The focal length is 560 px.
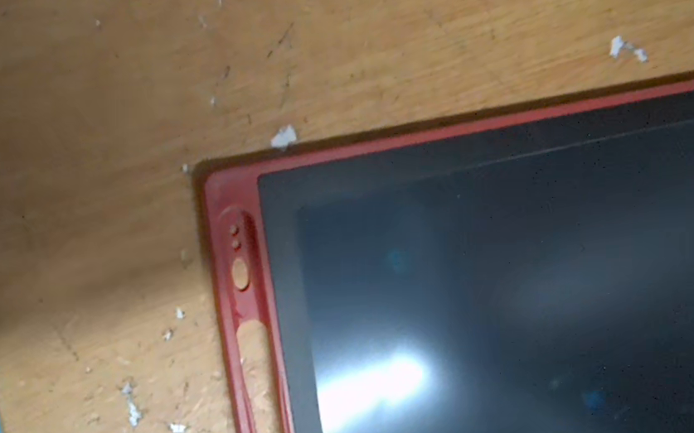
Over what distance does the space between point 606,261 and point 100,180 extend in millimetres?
169

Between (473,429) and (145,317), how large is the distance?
0.382 feet

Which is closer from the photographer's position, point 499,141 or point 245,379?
point 245,379

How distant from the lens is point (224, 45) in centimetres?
14.8

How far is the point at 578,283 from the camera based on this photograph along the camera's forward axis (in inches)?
8.11

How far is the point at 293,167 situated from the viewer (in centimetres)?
15.7

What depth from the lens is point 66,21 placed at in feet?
0.426

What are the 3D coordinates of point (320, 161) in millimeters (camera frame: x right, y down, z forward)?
(-9, -14, 161)

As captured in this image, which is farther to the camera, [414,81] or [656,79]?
[656,79]

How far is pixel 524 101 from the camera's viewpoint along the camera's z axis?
7.57 inches

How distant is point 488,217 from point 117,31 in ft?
0.397

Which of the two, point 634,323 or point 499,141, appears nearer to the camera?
point 499,141

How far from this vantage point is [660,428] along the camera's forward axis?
0.232 m

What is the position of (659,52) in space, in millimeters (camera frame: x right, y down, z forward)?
(101, -50, 215)

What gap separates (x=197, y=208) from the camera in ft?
0.485

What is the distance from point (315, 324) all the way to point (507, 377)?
7.4 cm

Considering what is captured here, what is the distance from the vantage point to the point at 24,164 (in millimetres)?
127

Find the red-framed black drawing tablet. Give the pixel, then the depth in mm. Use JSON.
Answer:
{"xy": [506, 342], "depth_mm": 195}
